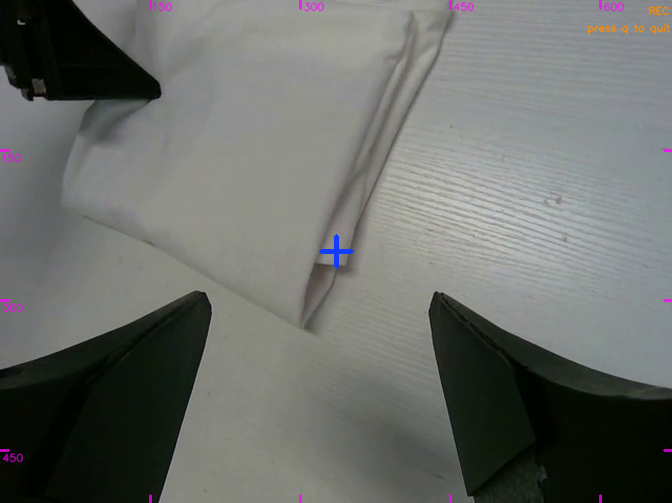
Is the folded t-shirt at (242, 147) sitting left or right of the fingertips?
For the folded t-shirt at (242, 147), it's left.
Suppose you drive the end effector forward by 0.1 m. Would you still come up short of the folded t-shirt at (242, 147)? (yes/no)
Yes
